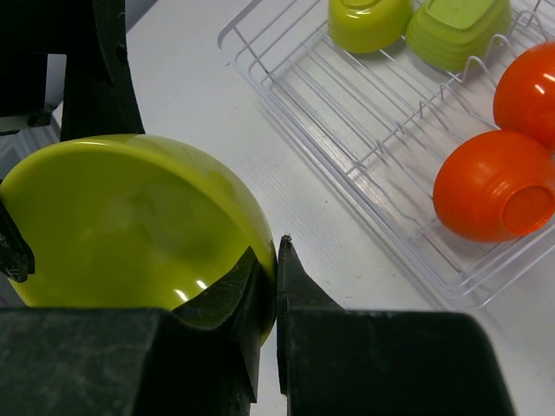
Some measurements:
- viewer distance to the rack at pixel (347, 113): 46 centimetres
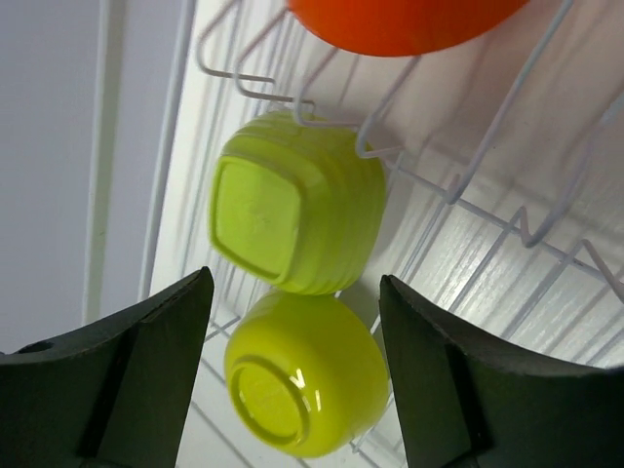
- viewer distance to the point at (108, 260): 35 centimetres
